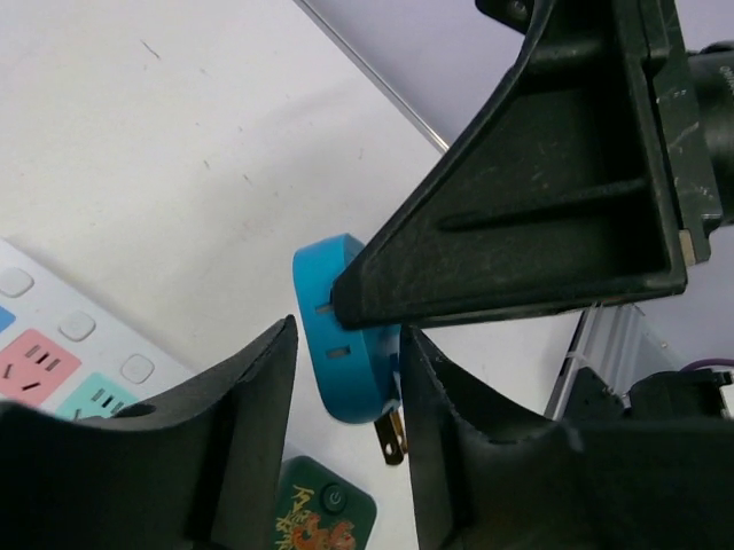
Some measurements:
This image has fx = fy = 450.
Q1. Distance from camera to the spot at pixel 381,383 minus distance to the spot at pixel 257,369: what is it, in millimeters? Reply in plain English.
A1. It's 25 millimetres deeper.

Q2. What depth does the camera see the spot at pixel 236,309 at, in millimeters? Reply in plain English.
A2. Approximately 347 millimetres.

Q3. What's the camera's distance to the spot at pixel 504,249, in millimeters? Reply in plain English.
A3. It's roughly 113 millimetres from the lens.

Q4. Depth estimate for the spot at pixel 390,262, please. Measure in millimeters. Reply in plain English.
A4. The spot at pixel 390,262 sits about 117 millimetres away.

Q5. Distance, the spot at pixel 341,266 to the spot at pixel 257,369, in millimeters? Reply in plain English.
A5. Estimated: 39 millimetres.

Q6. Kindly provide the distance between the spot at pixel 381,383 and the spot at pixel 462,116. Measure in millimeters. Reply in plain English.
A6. Straight line: 587 millimetres.

